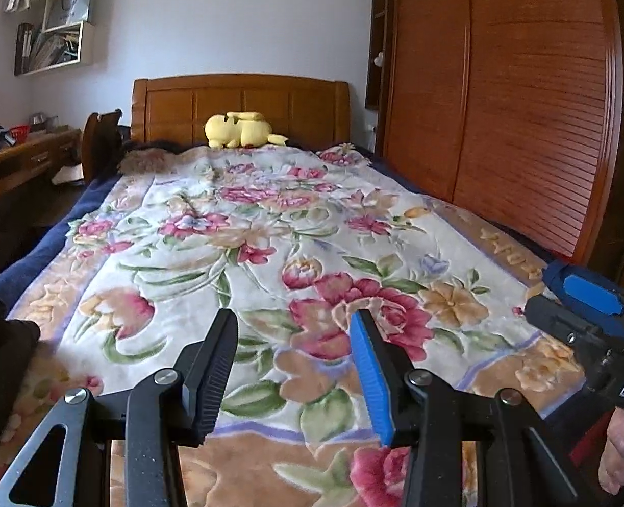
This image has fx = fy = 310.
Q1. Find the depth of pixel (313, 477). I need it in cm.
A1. 27.5 cm

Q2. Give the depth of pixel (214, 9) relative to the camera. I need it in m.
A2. 1.488 m

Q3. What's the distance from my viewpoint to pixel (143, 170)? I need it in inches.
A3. 51.3 in

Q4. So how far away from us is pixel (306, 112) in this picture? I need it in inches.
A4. 74.0 in

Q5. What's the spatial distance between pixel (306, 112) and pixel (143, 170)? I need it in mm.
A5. 1092 mm

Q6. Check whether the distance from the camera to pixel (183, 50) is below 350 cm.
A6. yep

